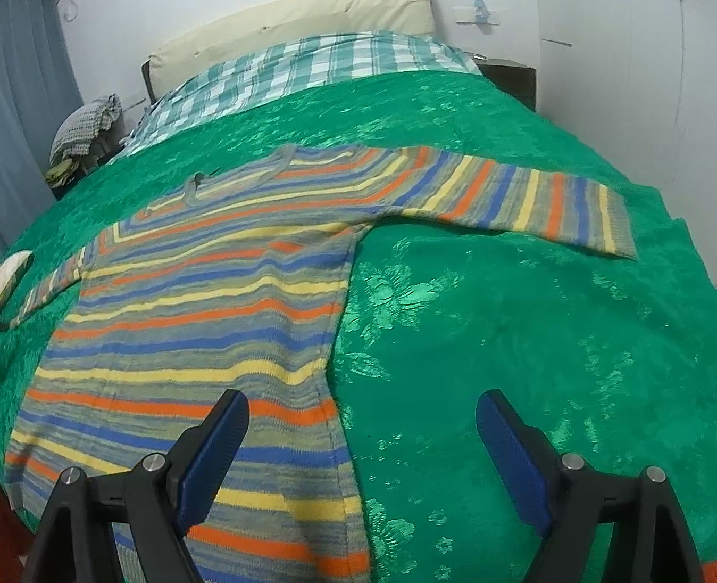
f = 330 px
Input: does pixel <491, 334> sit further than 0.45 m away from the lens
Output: No.
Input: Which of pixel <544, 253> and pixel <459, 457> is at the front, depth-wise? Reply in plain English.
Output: Between pixel <459, 457> and pixel <544, 253>, the nearer to the camera turns out to be pixel <459, 457>.
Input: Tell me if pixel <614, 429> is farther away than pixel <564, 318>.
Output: No.
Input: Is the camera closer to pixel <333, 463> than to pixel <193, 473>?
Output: No.
